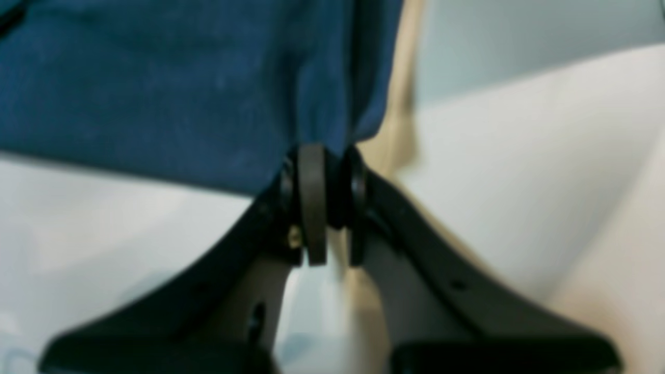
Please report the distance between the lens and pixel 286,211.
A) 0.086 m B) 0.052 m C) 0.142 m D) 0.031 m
A) 0.086 m
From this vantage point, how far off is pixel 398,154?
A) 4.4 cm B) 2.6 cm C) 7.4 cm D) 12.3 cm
D) 12.3 cm
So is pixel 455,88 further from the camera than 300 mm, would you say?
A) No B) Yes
A) No
